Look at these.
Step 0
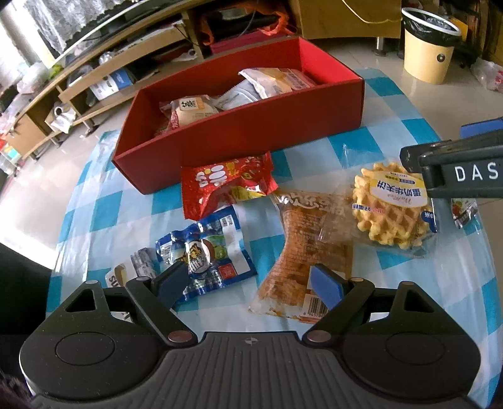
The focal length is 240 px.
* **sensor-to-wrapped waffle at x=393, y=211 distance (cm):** 17.0
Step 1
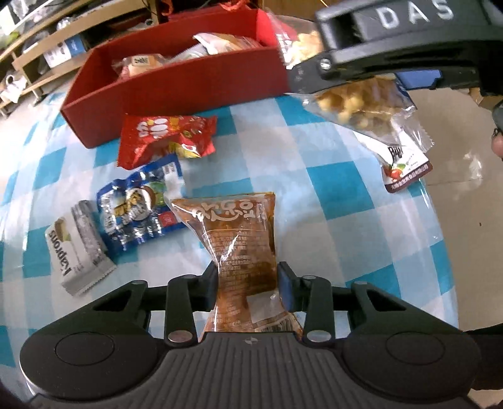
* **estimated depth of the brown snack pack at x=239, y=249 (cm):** 14.4
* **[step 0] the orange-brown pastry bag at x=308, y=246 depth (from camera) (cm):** 17.7
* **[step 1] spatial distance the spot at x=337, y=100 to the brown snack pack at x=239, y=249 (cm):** 10.3
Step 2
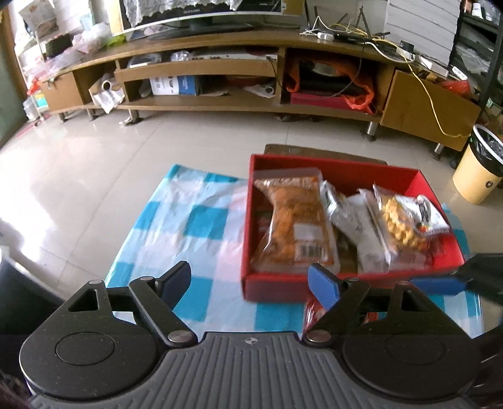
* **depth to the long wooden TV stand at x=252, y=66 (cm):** 67.7
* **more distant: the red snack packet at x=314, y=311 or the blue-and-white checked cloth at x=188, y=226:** blue-and-white checked cloth
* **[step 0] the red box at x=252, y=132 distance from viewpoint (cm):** 23.4
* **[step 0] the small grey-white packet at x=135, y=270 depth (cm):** 20.7
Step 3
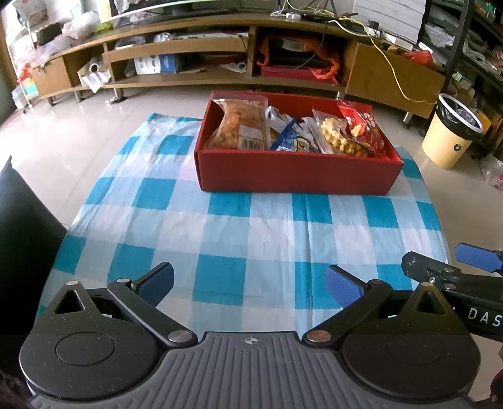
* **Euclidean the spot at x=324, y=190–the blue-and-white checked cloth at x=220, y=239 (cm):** 15.9
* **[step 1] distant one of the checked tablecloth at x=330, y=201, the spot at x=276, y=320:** checked tablecloth at x=330, y=201
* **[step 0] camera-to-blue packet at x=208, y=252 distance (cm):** 20.3
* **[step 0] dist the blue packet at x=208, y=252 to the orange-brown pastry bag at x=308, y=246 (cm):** 8.6
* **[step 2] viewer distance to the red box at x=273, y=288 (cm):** 22.0
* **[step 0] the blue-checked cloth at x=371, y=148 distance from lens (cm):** 23.8
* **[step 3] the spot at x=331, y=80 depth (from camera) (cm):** 83.4
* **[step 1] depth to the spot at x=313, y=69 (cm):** 9.6
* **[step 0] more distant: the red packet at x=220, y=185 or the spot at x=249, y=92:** spot at x=249, y=92
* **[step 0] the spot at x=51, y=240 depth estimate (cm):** 71.5
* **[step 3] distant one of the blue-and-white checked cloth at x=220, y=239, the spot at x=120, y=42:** spot at x=120, y=42
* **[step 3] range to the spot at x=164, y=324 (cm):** 6.6
